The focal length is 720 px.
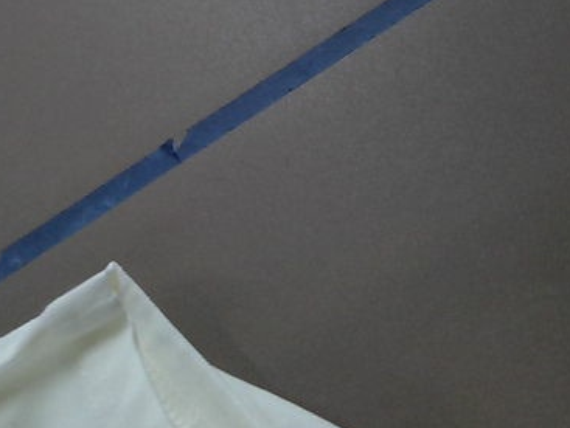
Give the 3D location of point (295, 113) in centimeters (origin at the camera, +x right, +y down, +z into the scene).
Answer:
(0.4, -3.5, 24.8)

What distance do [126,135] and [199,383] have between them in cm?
9.5

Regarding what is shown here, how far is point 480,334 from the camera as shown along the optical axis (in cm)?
21.4

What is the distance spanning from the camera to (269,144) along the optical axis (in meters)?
0.246

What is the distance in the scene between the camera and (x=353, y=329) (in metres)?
0.218

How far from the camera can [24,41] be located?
279 millimetres

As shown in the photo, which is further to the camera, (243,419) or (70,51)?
(70,51)

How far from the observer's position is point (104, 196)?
0.247 meters

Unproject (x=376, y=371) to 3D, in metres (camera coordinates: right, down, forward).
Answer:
(0.026, 0.045, 0.213)

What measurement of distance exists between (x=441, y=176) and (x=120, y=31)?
13.4 centimetres

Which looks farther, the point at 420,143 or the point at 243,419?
the point at 420,143

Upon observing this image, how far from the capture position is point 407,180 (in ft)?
0.769

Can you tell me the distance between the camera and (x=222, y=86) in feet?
0.843

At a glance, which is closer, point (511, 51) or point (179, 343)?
point (179, 343)

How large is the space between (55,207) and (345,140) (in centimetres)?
10.4

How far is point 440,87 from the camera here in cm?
24.4

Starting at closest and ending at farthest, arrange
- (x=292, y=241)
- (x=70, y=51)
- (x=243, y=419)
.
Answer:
(x=243, y=419), (x=292, y=241), (x=70, y=51)

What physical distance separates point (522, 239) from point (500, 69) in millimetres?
59

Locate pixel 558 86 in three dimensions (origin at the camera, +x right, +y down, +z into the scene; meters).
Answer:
(0.087, -0.041, 0.238)

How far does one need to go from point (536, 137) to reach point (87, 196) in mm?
149

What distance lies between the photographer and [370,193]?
0.234 m

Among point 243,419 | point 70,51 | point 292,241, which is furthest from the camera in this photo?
point 70,51

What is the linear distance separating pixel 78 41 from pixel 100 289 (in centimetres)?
10.9
